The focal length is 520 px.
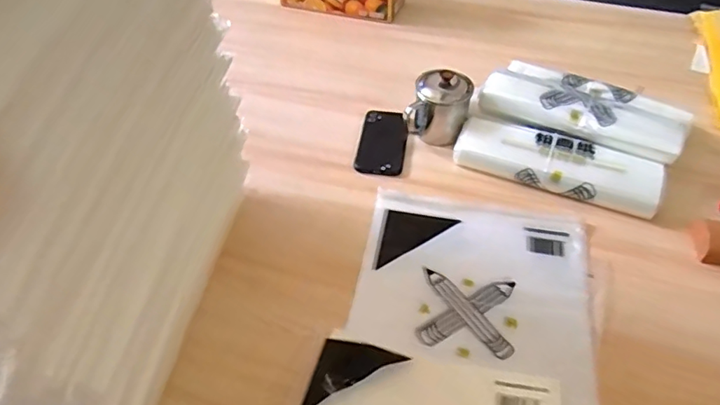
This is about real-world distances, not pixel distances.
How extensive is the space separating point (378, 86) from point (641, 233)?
0.48 metres

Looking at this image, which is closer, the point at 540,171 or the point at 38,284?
the point at 38,284

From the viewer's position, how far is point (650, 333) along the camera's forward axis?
0.62 m

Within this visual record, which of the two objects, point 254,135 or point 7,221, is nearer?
point 7,221

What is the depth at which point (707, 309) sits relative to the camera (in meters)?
0.63

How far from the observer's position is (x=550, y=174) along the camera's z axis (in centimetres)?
74.4

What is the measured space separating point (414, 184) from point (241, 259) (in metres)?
0.27

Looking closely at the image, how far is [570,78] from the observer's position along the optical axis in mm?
827

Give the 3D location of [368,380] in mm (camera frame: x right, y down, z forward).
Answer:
(9, 190, 551)

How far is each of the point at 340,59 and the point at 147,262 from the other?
23.82 inches

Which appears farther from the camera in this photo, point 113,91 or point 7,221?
point 113,91

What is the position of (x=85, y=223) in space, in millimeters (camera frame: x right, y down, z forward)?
(-177, 14, 332)

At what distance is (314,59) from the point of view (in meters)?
0.93

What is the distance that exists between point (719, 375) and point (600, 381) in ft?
0.41

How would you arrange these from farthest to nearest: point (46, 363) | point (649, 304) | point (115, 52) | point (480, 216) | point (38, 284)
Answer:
point (480, 216)
point (649, 304)
point (115, 52)
point (46, 363)
point (38, 284)

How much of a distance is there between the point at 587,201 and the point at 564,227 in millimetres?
57

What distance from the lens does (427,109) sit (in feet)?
2.64

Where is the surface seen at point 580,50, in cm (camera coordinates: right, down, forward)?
(43.8, -30.3, 102.5)

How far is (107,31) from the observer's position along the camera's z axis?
1.100 ft

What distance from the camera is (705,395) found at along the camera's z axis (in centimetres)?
57.0

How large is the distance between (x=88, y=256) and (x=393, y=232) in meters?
0.43

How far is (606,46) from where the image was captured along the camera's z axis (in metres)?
1.02

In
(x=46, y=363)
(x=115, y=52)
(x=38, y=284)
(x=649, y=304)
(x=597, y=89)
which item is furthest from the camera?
(x=597, y=89)
